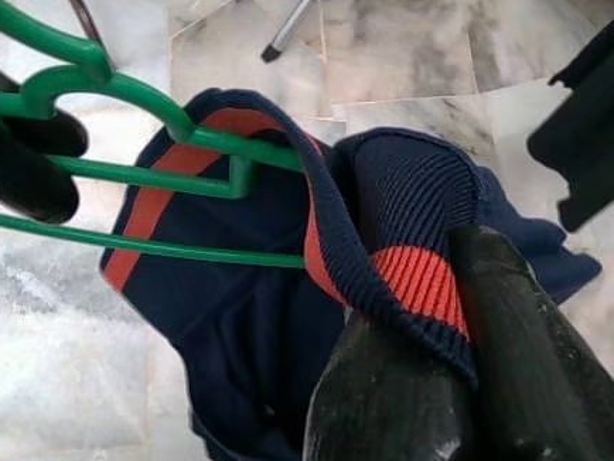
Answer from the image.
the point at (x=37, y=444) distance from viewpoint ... 79.5 cm
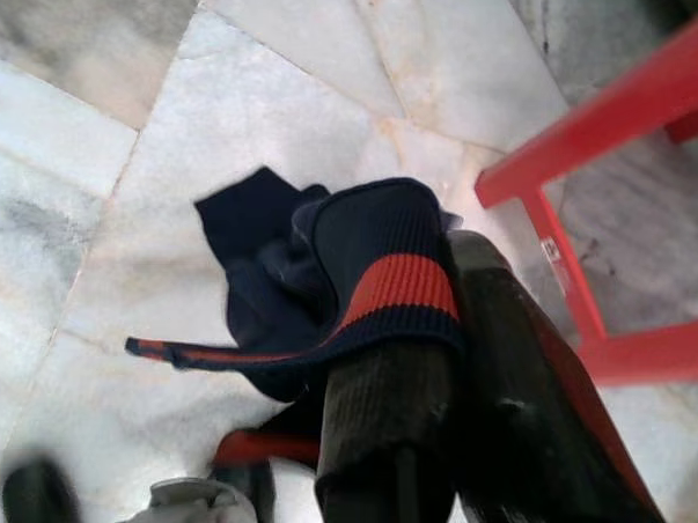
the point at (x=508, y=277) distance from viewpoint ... 7.1 cm
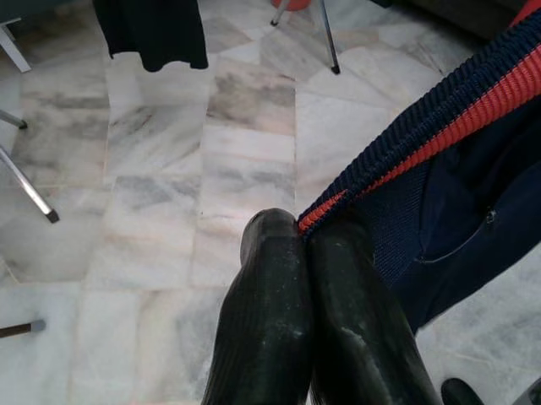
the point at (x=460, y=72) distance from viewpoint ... 6.7 cm
